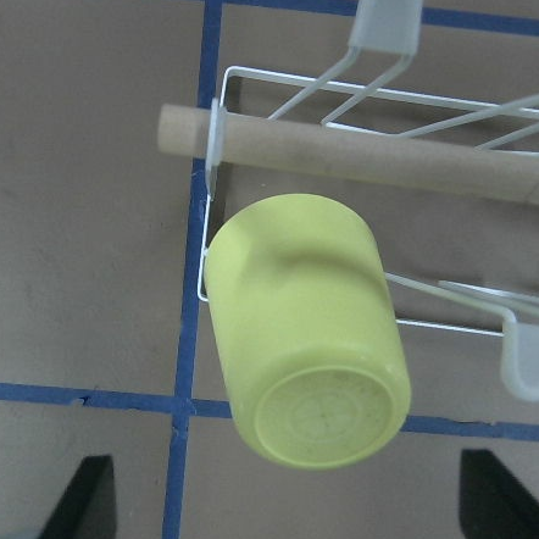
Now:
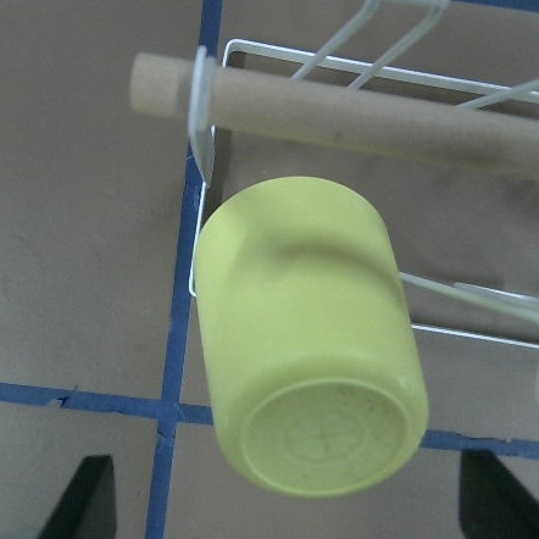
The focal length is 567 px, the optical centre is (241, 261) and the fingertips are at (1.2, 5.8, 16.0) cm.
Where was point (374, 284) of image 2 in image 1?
[363, 286]
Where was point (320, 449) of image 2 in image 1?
[321, 427]
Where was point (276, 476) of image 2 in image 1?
[284, 451]
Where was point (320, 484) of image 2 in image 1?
[322, 457]
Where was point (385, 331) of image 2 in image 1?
[373, 325]
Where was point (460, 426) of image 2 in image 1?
[449, 411]
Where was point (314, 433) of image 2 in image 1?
[315, 413]
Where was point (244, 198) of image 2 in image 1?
[248, 214]
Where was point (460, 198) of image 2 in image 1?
[441, 205]
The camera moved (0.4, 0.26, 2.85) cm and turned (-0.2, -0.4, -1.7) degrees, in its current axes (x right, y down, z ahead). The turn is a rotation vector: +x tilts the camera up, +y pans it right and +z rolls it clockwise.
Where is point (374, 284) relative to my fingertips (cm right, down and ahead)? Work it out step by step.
In image 1: (363, 286)
Lens distortion: small
Corrected for the turn = (363, 286) rotated by (0.2, 0.4, 1.7) degrees = (366, 288)
Parallax in x = 366 − 374 = -8 px, too small to triangulate
Depth by eye ≈ 16.3 cm
Right of the camera = (x − centre x) × depth / focal length = (374 − 241) × 16.3 / 567 = 3.8 cm
Down from the camera = (y − centre y) × depth / focal length = (284 − 261) × 16.3 / 567 = 0.7 cm
Offset = (right, down, depth) − fingertips = (3.8, 0.7, 16.3) − (1.2, 5.8, 16.0) = (2.6, -5.1, 0.3) cm
Between the fingers? no
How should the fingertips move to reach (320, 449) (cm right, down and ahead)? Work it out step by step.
In image 1: (321, 427)
Lens distortion: small
Corrected for the turn = (321, 427) rotated by (0.2, 0.4, 1.7) degrees = (320, 427)
Parallax in y = 427 − 449 = -22 px
Pixels from centre = 427 − 261 = 166 px
Depth = (focal length × move down − pixels from centre × move ahead) / parallax = (567 × 0.26 − 166 × 2.85) / (-22) = (147.42 − 473.1) / (-22) = -325.68 / (-22) = 14.8 cm
Right of the camera = (x − centre x) × depth / focal length = (320 − 241) × 14.8 / 567 = 2.1 cm
Down from the camera = (y − centre y) × depth / focal length = (449 − 261) × 14.8 / 567 = 4.9 cm
Offset = (right, down, depth) − fingertips = (2.1, 4.9, 14.8) − (1.2, 5.8, 16.0) = (0.9, -0.9, -1.2) cm
Between the fingers? yes
